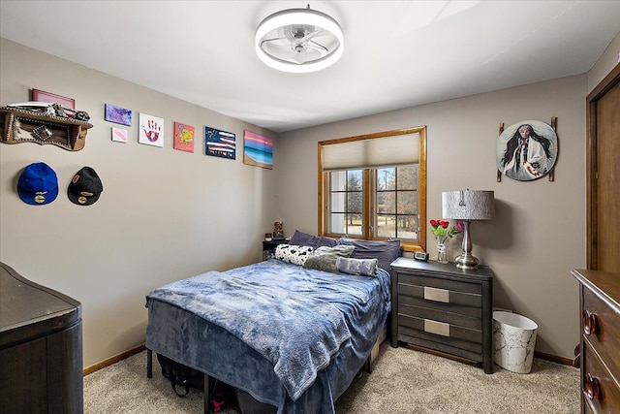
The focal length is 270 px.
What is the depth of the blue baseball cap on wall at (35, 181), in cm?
198.5
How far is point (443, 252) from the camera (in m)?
2.82
